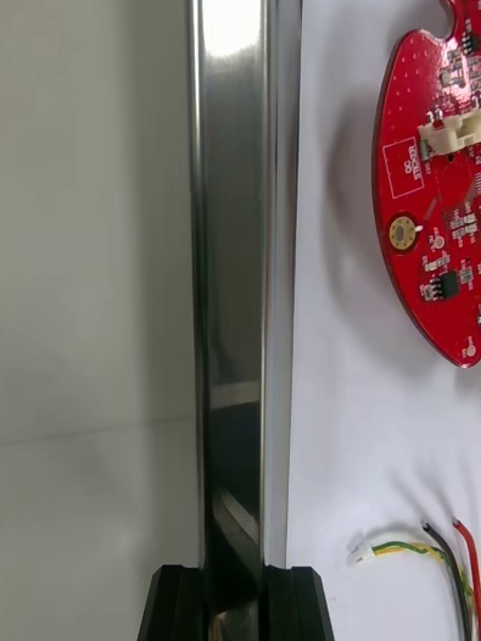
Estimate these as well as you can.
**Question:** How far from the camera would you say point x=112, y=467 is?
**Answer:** 11.0 centimetres

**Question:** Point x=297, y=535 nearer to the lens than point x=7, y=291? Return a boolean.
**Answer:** false

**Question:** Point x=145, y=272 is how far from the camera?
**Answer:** 10.4 centimetres

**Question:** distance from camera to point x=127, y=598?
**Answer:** 11.8 centimetres

